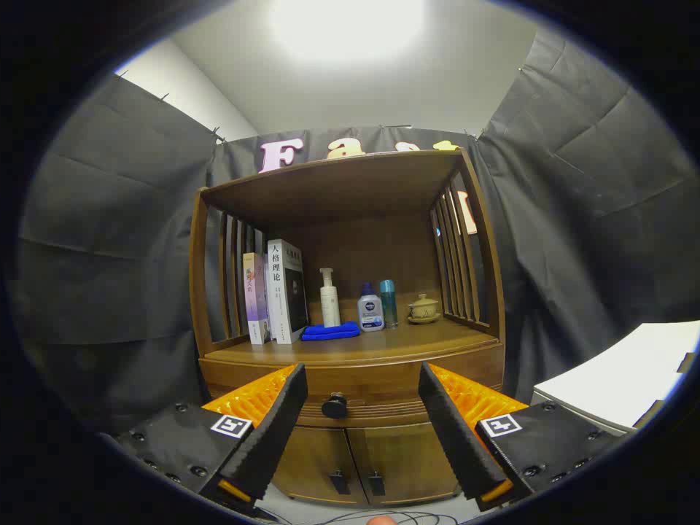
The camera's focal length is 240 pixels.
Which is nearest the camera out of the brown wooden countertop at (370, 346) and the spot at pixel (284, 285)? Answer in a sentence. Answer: Measured from the camera, the closer of the brown wooden countertop at (370, 346) and the spot at pixel (284, 285) is the brown wooden countertop at (370, 346).
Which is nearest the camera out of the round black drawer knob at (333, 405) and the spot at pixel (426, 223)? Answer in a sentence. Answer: Measured from the camera, the closer of the round black drawer knob at (333, 405) and the spot at pixel (426, 223) is the round black drawer knob at (333, 405).
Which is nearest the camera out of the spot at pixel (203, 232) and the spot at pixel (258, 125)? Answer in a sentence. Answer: Measured from the camera, the closer of the spot at pixel (203, 232) and the spot at pixel (258, 125) is the spot at pixel (203, 232).
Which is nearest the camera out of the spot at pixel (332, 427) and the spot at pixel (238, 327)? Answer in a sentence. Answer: Measured from the camera, the closer of the spot at pixel (332, 427) and the spot at pixel (238, 327) is the spot at pixel (332, 427).
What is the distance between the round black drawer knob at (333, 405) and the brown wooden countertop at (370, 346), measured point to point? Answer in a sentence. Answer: The real-world distance between the round black drawer knob at (333, 405) and the brown wooden countertop at (370, 346) is approximately 167 mm.
